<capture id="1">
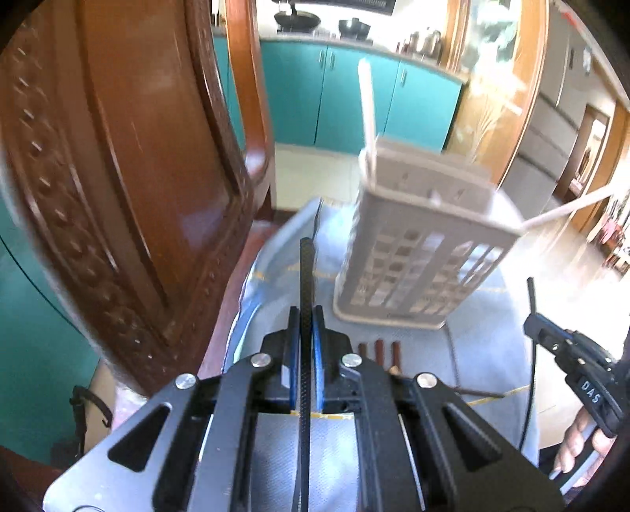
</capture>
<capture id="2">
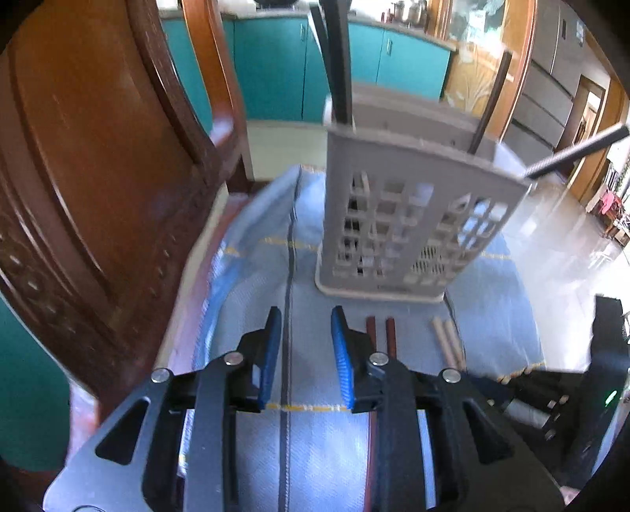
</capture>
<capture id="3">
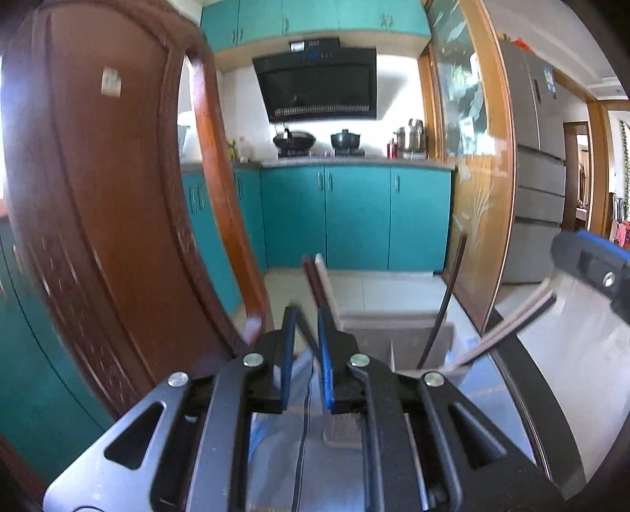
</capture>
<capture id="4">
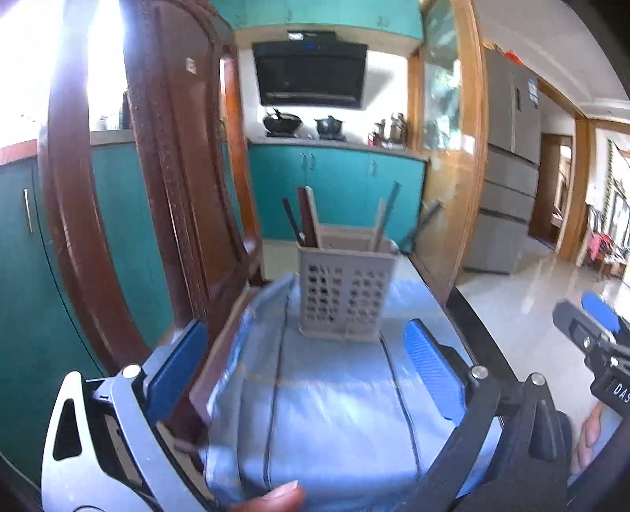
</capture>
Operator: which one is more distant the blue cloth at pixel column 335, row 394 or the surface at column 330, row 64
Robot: That's the surface at column 330, row 64.
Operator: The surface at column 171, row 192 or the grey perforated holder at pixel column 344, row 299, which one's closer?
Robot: The surface at column 171, row 192 is closer.
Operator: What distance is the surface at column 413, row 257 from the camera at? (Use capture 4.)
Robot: 167.4cm from the camera.
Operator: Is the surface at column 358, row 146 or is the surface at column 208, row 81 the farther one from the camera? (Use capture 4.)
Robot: The surface at column 358, row 146, I'd say.
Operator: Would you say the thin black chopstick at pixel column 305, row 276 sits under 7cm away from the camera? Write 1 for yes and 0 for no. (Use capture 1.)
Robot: 0
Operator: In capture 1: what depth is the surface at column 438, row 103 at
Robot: Approximately 108.1cm.
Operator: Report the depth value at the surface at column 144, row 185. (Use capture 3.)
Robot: About 16.9cm.
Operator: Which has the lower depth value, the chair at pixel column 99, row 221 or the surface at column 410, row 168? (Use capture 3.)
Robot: Pretty sure it's the chair at pixel column 99, row 221.
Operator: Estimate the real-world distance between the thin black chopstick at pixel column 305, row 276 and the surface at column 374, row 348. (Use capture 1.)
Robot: About 14.0cm apart.
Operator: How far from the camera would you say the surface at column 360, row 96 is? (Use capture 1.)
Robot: I'd estimate 117.8cm.
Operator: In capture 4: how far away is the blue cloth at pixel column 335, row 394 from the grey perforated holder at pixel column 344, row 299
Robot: About 13.7cm, straight-line.
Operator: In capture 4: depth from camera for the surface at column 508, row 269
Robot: Approximately 149.9cm.
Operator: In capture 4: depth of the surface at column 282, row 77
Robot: Approximately 158.8cm.
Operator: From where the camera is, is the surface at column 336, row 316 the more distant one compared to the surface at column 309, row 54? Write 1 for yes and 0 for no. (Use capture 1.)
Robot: 0
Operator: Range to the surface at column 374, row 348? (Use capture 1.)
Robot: That's 22.6cm.
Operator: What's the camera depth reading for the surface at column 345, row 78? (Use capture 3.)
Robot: That's 141.1cm.
